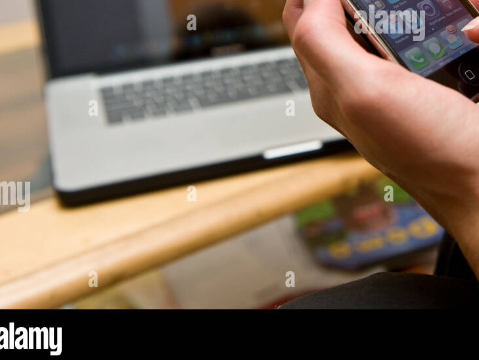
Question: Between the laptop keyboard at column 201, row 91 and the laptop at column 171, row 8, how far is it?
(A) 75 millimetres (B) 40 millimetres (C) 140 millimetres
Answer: C

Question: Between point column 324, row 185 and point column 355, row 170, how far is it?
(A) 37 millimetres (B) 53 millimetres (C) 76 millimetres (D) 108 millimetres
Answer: A

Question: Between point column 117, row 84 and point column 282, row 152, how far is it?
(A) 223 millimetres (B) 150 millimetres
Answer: A

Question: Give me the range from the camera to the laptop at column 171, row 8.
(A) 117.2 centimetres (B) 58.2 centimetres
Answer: A

